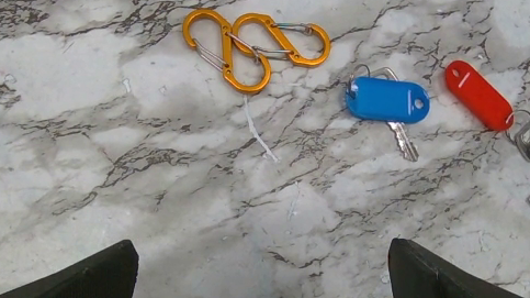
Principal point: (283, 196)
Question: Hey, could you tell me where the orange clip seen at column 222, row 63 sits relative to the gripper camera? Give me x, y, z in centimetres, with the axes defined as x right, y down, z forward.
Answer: [-3.1, -6.7, 21.6]

